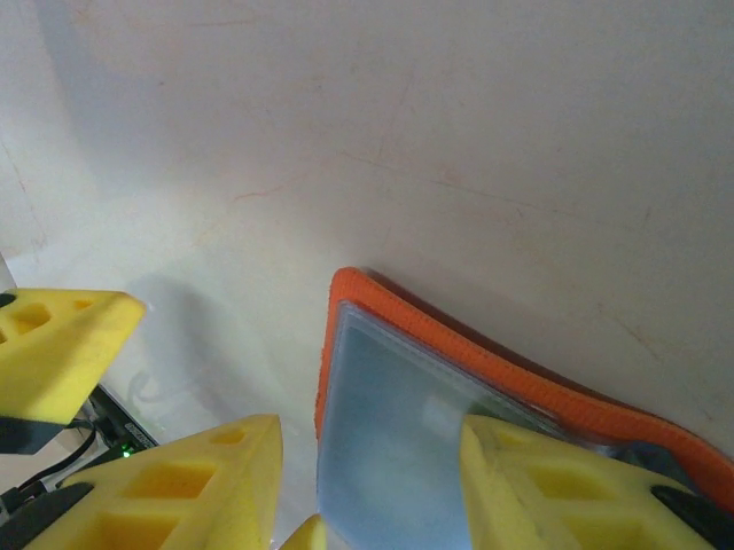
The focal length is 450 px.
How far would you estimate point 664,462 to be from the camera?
0.079m

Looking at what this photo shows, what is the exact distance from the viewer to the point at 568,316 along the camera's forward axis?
8.6 centimetres

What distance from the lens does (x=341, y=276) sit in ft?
0.379

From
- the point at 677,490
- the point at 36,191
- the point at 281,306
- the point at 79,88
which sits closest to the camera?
the point at 677,490

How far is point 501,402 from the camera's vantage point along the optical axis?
3.61 inches

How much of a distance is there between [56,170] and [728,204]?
0.977 feet

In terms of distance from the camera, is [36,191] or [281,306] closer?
[281,306]

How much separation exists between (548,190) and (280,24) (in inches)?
2.79

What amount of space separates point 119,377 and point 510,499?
1.219 feet

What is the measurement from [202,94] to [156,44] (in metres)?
0.025

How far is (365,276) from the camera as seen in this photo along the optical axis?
0.111 meters

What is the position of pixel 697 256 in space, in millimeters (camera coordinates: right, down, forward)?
(51, -3, 68)

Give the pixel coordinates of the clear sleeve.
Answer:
(391, 424)

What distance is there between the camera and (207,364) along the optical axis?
218 millimetres

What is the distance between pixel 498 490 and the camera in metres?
0.068

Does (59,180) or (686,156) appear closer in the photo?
(686,156)

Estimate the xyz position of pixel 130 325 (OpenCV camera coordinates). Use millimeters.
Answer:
(-89, 19, 169)

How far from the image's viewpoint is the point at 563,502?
6.1 cm
